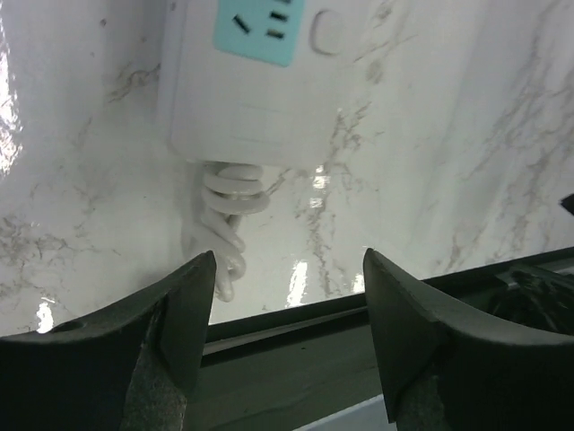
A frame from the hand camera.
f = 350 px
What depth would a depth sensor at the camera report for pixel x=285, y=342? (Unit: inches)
11.0in.
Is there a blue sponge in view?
No.
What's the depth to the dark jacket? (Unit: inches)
Not in frame.
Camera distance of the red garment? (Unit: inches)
Not visible.
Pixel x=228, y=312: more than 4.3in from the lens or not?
Yes.
